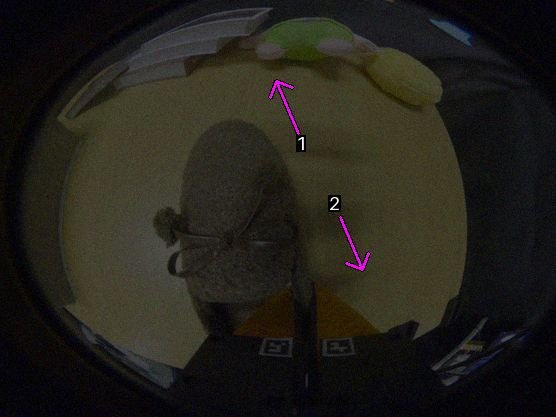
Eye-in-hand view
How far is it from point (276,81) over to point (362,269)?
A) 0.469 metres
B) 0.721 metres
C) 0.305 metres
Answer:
C
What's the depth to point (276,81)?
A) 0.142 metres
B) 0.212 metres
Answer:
B
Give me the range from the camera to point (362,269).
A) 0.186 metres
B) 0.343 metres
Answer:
A
